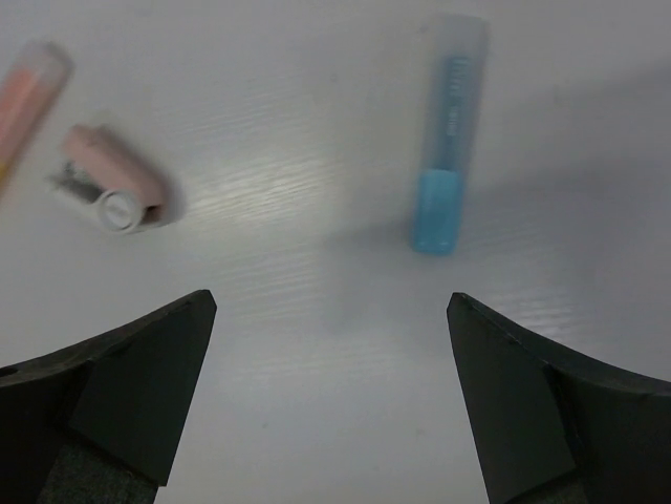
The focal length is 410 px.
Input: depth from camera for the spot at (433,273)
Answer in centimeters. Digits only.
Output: 23.3
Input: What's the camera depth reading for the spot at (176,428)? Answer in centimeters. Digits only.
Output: 11.9
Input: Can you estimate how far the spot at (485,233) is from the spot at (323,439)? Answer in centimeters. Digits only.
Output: 16.4
